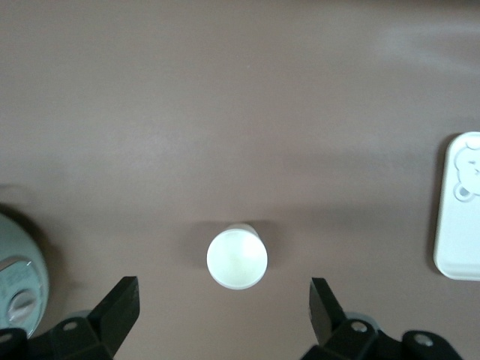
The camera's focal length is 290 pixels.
[request] Estimate how far the white cup @ (237, 258) sits to the left or right of the gripper tips. (in centimeters) Return JSON. Positive means right.
[reply] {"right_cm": 0.4}
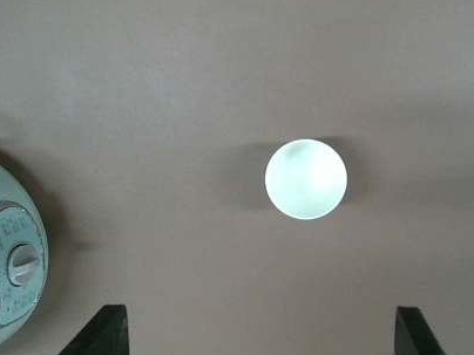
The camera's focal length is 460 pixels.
[request] Estimate how far the white cup @ (305, 172) sits to the left or right of the gripper tips. (in centimeters) Return JSON. Use signs: + is right.
[reply] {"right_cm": 2.5}
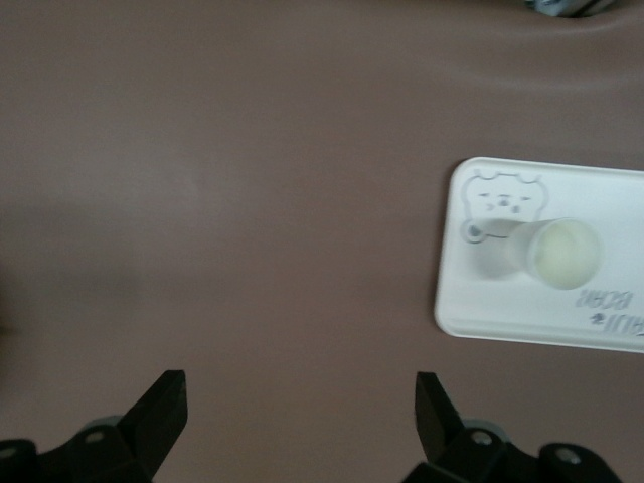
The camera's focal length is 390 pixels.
[request] Estimate how far the white cup @ (559, 252) sits to the left or right of the gripper tips. (in centimeters) Return JSON. Use signs: + is right.
[reply] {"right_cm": 28.4}
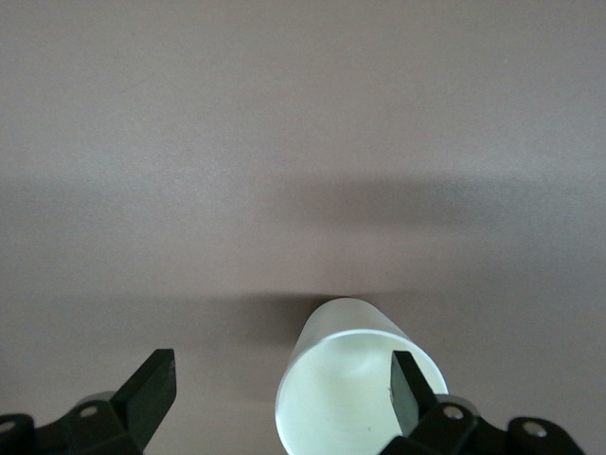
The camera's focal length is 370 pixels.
[request] Estimate how far the white cup @ (356, 424) sits to the left or right of the gripper tips. (in centimeters) Return JSON. Use signs: + is right.
[reply] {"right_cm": 3.8}
